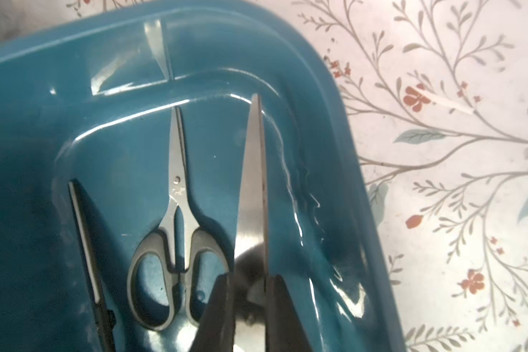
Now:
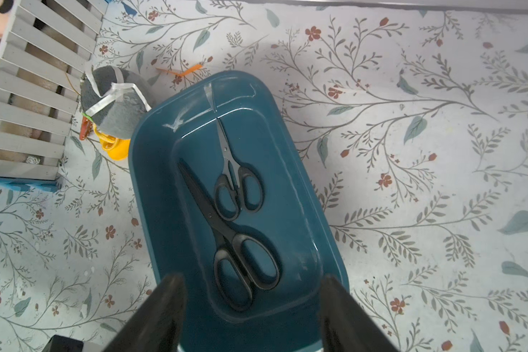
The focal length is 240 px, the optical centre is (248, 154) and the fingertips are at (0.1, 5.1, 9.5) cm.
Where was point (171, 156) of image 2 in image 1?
[59, 167]
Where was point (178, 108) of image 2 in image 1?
[83, 59]
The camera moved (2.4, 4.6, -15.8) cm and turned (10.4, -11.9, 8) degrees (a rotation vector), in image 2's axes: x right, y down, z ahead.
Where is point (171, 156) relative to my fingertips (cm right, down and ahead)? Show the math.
In image 1: (59, 167)
Lens distortion: small
Corrected for the turn = (59, 167) rotated by (-10.4, 11.9, -8) degrees = (131, 228)
Shift in y = 228 - 156 = 72 px
Pixels from centre = 228 - 154 = 74 px
Depth = (focal length * move down - pixels from centre * move ahead) / shift = (240 * 4.6 - 74 * (-15.8)) / 72 = (1104 - (-1169.2)) / 72 = 2273.2 / 72 = 31.6 cm
Right of the camera = (x - centre x) * depth / focal length = (171 - 248) * 31.6 / 240 = -10.1 cm
Down from the camera = (y - centre y) * depth / focal length = (156 - 154) * 31.6 / 240 = 0.3 cm
Offset = (right, down, depth) - fingertips = (-10.1, 0.3, 31.6) - (0.1, 5.1, 9.5) = (-10.2, -4.8, 22.1) cm
Would closing now pinch that exact spot? no
